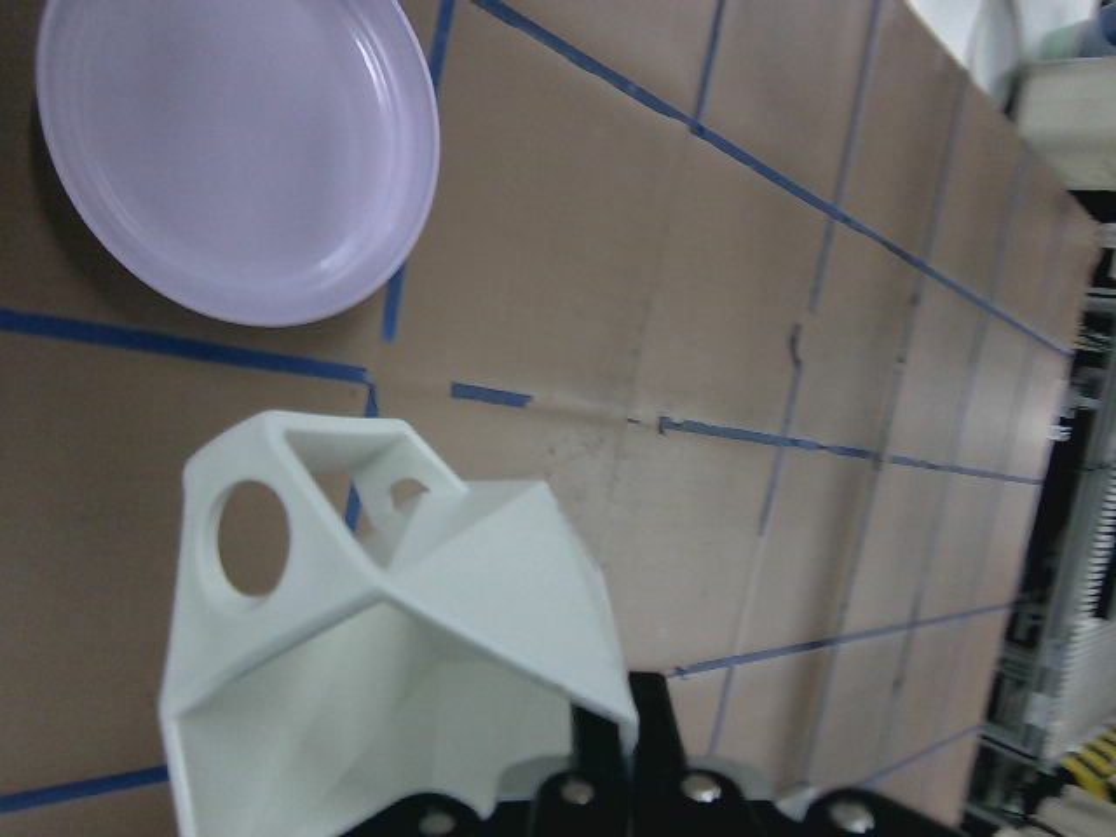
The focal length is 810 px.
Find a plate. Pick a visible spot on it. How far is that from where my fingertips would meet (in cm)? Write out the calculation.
Where the fingertips would meet: at (624, 711), depth ≈ 16.0 cm
Plate: at (241, 147), depth ≈ 40.8 cm
Forward = object depth − fingertip depth = 40.8 − 16.0 = 24.8 cm
Right of the fingertips ≈ -17.6 cm
Down from the fingertips ≈ -19.5 cm
Distance = √(forward² + right² + down²) = √(24.8² + (-17.6)² + (-19.5)²) = 36.1 cm
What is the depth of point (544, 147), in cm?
54.6
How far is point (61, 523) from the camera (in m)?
0.390
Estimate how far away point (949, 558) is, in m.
1.253
